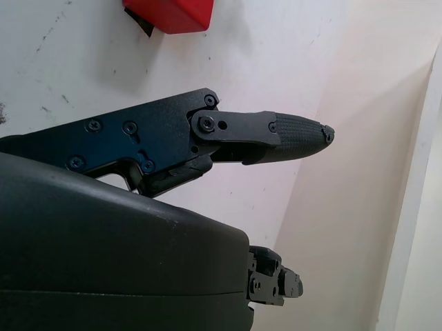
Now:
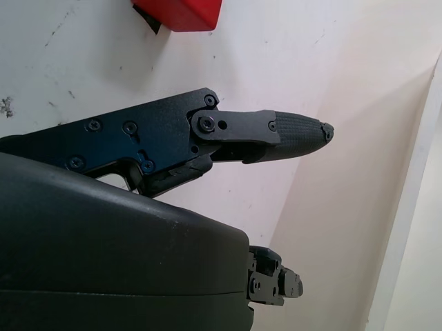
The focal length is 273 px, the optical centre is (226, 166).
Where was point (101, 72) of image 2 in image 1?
[95, 76]
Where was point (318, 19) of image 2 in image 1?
[313, 19]
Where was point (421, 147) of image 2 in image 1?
[423, 143]
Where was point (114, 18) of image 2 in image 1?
[106, 22]
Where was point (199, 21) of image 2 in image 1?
[193, 22]
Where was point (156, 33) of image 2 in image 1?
[149, 36]
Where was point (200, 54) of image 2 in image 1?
[195, 55]
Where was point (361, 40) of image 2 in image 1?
[358, 38]
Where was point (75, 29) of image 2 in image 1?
[67, 33]
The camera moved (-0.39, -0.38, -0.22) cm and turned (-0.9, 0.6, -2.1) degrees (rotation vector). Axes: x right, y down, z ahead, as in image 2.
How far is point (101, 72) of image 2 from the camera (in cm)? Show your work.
In image 1: (95, 76)
Lens distortion: small
With the camera's turn undone = (95, 76) rotated by (0.9, -0.6, 2.1) degrees = (94, 66)
Parallax in x = 94 − 101 = -7 px, too small to triangulate
Depth ≈ 19.2 cm
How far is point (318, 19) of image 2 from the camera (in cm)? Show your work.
In image 1: (313, 19)
Lens distortion: small
With the camera's turn undone = (313, 19) rotated by (0.9, -0.6, 2.1) degrees = (316, 17)
Parallax in x = 316 − 318 = -2 px, too small to triangulate
Depth ≈ 55.7 cm
